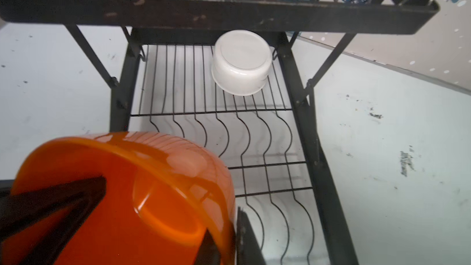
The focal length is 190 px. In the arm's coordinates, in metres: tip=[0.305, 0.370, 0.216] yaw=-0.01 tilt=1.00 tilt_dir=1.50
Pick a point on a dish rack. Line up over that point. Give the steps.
Dish rack: pixel (296, 175)
Going straight down, the gripper lands at: (213, 228)
Error right in the image ≈ 0.127 m
Error up in the image ≈ 0.066 m
Image right, in the arm's axes = (cos(yaw), sin(yaw)) = (cos(-0.01), sin(-0.01)) = (1.000, -0.010)
Image up, in the arm's axes = (-sin(yaw), cos(yaw)) = (0.010, 1.000)
Move = error right · image right + error up · image up = 0.127 · (1.000, -0.010) + 0.066 · (0.010, 1.000) = (0.128, 0.065) m
New position = tip + move = (0.305, 0.370) + (0.128, 0.065) = (0.433, 0.435) m
Length of the move = √(0.128² + 0.065²) = 0.144 m
Lined up before moving (within 0.02 m)? 0.144 ≥ 0.02, so no
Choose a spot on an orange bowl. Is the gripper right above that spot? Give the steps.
Orange bowl: pixel (136, 242)
Going straight down, the gripper lands at: (213, 228)
Error right in the image ≈ -0.060 m
Error up in the image ≈ -0.011 m
Image right, in the arm's axes = (cos(yaw), sin(yaw)) = (cos(-0.01), sin(-0.01)) = (1.000, -0.010)
Image up, in the arm's axes = (-sin(yaw), cos(yaw)) = (0.010, 1.000)
Move = error right · image right + error up · image up = -0.060 · (1.000, -0.010) + (-0.011) · (0.010, 1.000) = (-0.060, -0.010) m
New position = tip + move = (0.305, 0.370) + (-0.060, -0.010) = (0.245, 0.360) m
Length of the move = √((-0.060)² + (-0.010)²) = 0.061 m
Lined up (within 0.02 m)? 0.061 ≥ 0.02, so no
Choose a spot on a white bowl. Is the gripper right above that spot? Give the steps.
White bowl: pixel (243, 59)
Going straight down, the gripper lands at: (213, 228)
Error right in the image ≈ 0.039 m
Error up in the image ≈ 0.224 m
Image right, in the arm's axes = (cos(yaw), sin(yaw)) = (cos(-0.01), sin(-0.01)) = (1.000, -0.010)
Image up, in the arm's axes = (-sin(yaw), cos(yaw)) = (0.010, 1.000)
Move = error right · image right + error up · image up = 0.039 · (1.000, -0.010) + 0.224 · (0.010, 1.000) = (0.041, 0.224) m
New position = tip + move = (0.305, 0.370) + (0.041, 0.224) = (0.346, 0.594) m
Length of the move = √(0.041² + 0.224²) = 0.228 m
Lined up (within 0.02 m)? 0.228 ≥ 0.02, so no
